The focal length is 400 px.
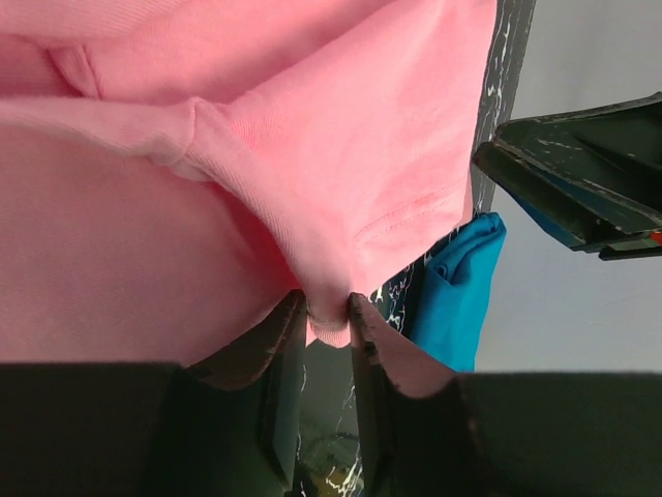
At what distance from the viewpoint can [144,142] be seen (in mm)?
78

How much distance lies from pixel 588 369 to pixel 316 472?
414mm

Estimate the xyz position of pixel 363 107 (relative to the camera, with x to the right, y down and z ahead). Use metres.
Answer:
(0.011, -0.050, 0.138)

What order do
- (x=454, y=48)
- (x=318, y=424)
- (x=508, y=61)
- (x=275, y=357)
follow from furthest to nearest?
(x=508, y=61)
(x=318, y=424)
(x=454, y=48)
(x=275, y=357)

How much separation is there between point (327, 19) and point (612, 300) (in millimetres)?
479

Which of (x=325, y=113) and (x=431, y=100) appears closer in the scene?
(x=325, y=113)

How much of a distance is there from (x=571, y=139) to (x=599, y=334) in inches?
15.19

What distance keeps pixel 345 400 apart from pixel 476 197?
0.231 meters

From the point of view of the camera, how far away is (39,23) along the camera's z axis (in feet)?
0.225

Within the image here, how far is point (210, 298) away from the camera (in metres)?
0.129

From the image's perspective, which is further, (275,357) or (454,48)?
(454,48)

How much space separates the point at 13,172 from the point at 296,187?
70 mm

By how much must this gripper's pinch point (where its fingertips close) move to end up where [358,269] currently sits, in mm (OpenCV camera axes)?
(13, -12, 26)

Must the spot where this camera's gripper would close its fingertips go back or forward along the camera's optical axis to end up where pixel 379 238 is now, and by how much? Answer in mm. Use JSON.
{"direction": "forward", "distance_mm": 33}

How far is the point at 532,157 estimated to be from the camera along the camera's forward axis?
0.623ft

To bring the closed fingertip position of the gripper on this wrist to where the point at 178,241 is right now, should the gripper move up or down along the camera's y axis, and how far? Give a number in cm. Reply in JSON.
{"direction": "up", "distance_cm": 2.2}

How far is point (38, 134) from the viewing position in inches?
3.06

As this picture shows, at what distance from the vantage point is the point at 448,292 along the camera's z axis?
0.966ft

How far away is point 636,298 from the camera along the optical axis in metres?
0.445

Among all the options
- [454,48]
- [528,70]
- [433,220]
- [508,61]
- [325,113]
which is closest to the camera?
[325,113]

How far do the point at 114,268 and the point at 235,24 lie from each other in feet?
0.224

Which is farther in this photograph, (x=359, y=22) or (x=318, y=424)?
(x=318, y=424)

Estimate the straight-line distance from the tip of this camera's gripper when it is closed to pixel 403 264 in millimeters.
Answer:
69

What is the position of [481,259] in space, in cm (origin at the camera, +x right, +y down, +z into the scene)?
(13.5, 0.6, 36.4)

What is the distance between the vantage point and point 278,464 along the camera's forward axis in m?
0.078

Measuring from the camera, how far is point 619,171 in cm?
18.7

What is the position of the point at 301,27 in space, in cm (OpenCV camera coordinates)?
(-0.9, -6.8, 12.0)
